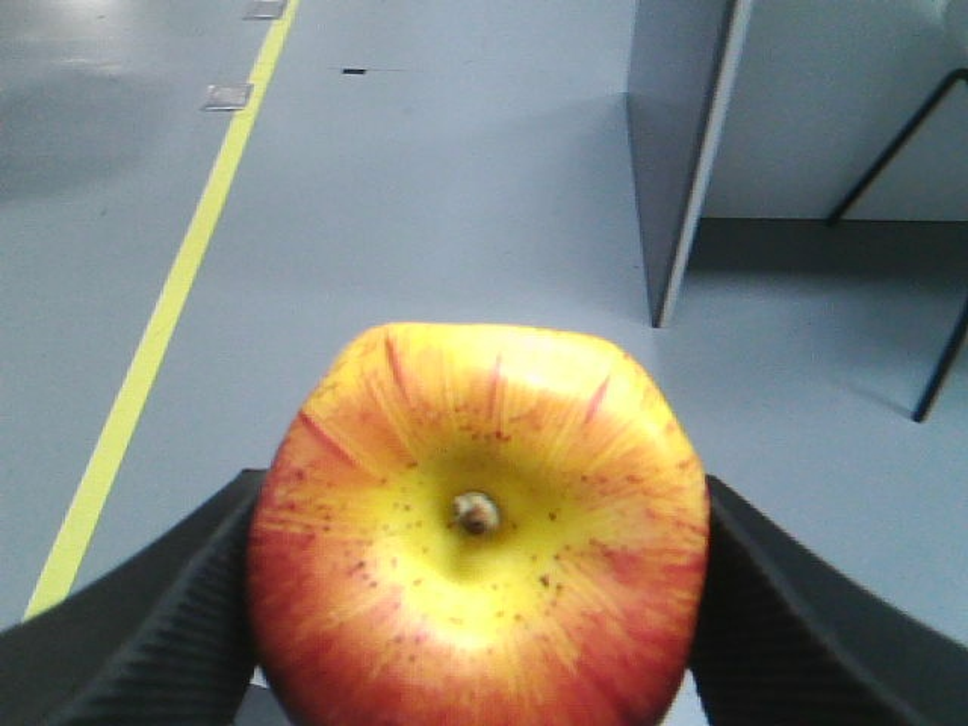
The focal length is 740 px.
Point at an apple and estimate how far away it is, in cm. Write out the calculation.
Position in the image: (478, 540)
Edge pixels: (253, 524), (707, 524)
Span in pixels = 707 - 253 = 454 px
Real span ≈ 6.7 cm
Distance from the camera = focal length · real span / span in pixels = 740 · 6.7 / 454 = 10.9 cm
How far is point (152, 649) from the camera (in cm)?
8.5
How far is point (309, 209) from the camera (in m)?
1.73
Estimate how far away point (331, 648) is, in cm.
10.2
